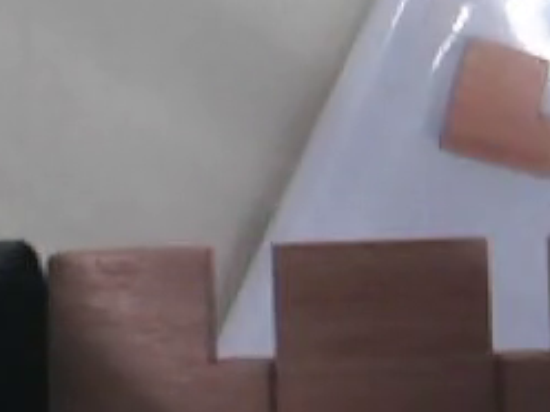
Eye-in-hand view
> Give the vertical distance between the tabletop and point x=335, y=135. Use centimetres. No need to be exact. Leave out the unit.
0
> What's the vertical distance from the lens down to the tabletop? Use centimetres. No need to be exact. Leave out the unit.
24
